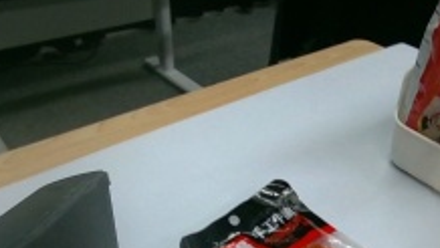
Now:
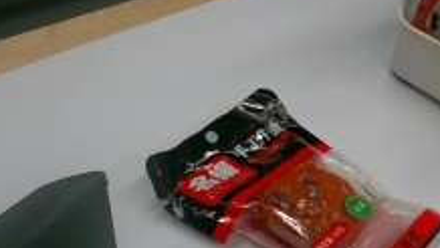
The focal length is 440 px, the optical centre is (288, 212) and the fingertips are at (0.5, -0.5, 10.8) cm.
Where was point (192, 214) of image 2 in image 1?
out of view
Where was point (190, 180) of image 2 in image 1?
out of view
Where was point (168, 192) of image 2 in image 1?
out of view
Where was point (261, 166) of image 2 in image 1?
[275, 245]
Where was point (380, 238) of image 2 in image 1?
out of view
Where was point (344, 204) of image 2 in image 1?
out of view
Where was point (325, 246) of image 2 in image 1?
out of view
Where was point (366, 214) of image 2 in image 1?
out of view
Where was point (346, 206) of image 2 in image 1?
out of view
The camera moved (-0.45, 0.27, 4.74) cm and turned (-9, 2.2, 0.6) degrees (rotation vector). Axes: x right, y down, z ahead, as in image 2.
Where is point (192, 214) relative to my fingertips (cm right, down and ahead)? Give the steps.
Match in image 1: out of view, so can't triangulate
Depth ≈ 24.6 cm
Right of the camera = (x - centre x) × depth / focal length = (192 - 288) × 24.6 / 440 = -5.4 cm
Down from the camera = (y - centre y) × depth / focal length = (214 - 212) × 24.6 / 440 = 0.1 cm
Offset = (right, down, depth) - fingertips = (-5.4, 0.1, 24.6) - (0.5, -0.5, 10.8) = (-5.9, 0.6, 13.8) cm
Would closing now pinch that exact spot? no
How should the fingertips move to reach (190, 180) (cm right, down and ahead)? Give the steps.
Match in image 1: out of view, so can't triangulate
Depth ≈ 25.9 cm
Right of the camera = (x - centre x) × depth / focal length = (190 - 288) × 25.9 / 440 = -5.8 cm
Down from the camera = (y - centre y) × depth / focal length = (180 - 212) × 25.9 / 440 = -1.9 cm
Offset = (right, down, depth) - fingertips = (-5.8, -1.9, 25.9) - (0.5, -0.5, 10.8) = (-6.3, -1.4, 15.1) cm
Would closing now pinch that exact spot? no
